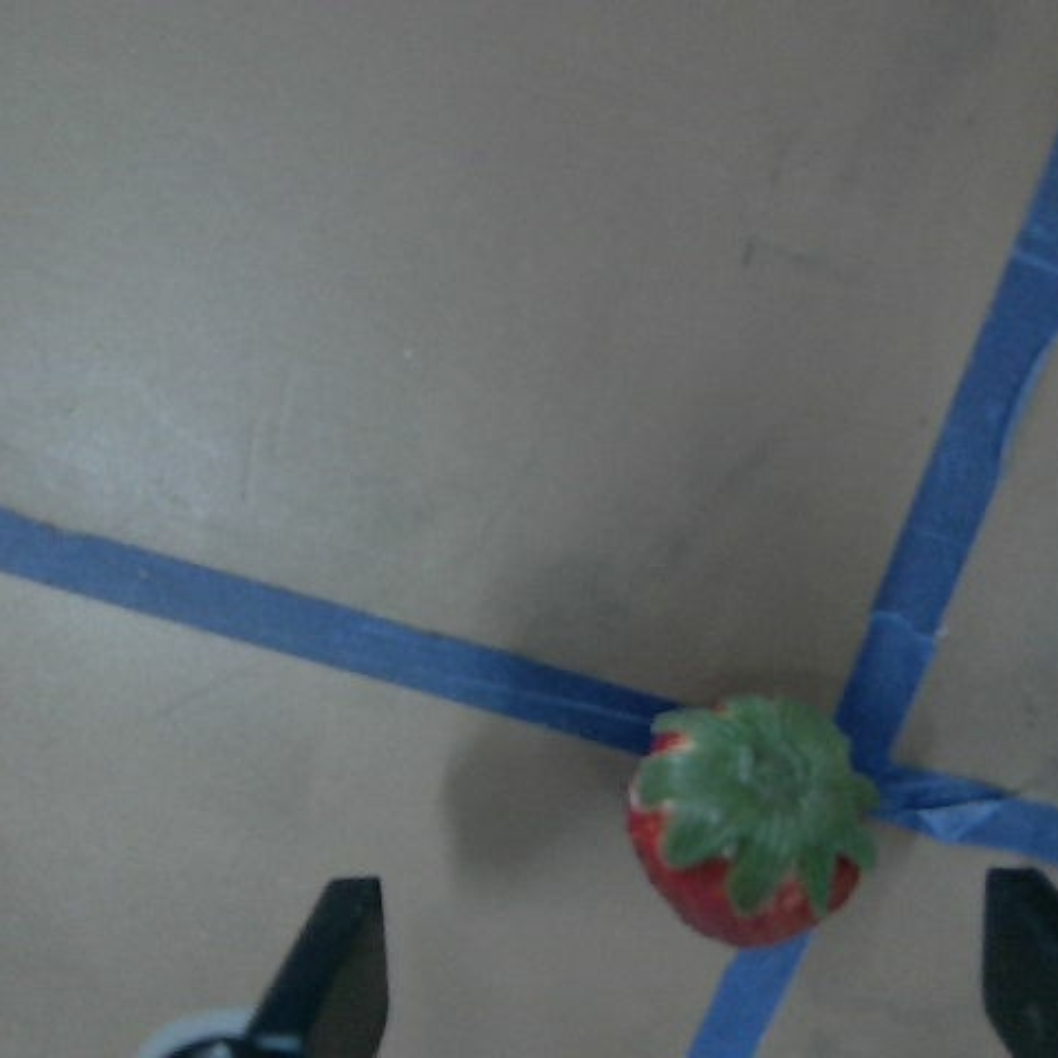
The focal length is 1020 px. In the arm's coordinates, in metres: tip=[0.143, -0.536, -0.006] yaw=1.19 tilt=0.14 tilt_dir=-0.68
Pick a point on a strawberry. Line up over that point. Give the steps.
Strawberry: pixel (746, 799)
Going straight down, the gripper lands at: (678, 900)
Offset right in the picture ≈ 0.008 m
Offset up in the picture ≈ 0.032 m
Picture right, in the arm's axes = (cos(yaw), sin(yaw)) = (cos(1.19), sin(1.19)) = (0.372, 0.928)
Picture up, in the arm's axes = (-sin(yaw), cos(yaw)) = (-0.928, 0.372)
Move = offset right × picture right + offset up × picture up = 0.008 × (0.372, 0.928) + 0.032 × (-0.928, 0.372) = (-0.027, 0.019) m
Target = tip + move = (0.143, -0.536) + (-0.027, 0.019) = (0.116, -0.517) m
Distance to move = √((-0.027)² + 0.019²) = 0.033 m
Lined up before the move (within 0.02 m)? 0.033 ≥ 0.02, so no
